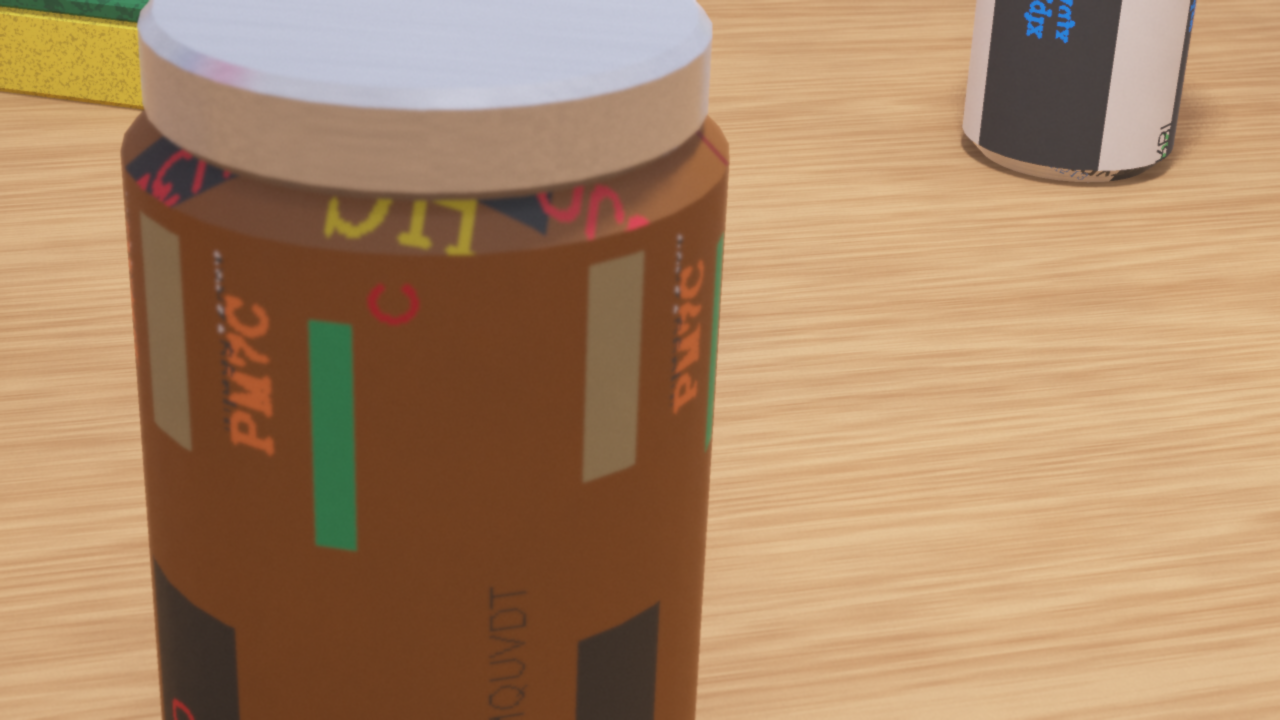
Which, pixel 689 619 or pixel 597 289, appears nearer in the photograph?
pixel 597 289

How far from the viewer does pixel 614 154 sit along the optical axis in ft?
0.880

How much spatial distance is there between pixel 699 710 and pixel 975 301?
8.14 inches

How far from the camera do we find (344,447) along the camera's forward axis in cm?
27.2

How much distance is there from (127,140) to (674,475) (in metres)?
0.090

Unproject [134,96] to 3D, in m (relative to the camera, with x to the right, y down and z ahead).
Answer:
(-0.162, -0.084, 0.662)

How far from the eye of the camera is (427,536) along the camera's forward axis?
0.277 metres

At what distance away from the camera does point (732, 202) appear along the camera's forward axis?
2.007ft

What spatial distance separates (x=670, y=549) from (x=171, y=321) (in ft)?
0.258

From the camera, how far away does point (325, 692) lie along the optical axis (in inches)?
11.40

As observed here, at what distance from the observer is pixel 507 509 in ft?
0.912

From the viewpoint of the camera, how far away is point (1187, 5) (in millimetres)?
622

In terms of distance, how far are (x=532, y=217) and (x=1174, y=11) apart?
40.3cm

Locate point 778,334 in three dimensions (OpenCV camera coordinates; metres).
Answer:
(0.035, -0.007, 0.529)

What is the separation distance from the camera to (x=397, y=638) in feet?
0.932

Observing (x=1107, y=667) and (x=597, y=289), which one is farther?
(x=1107, y=667)

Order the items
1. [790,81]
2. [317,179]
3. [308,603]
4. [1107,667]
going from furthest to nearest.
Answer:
[790,81] > [1107,667] > [308,603] > [317,179]
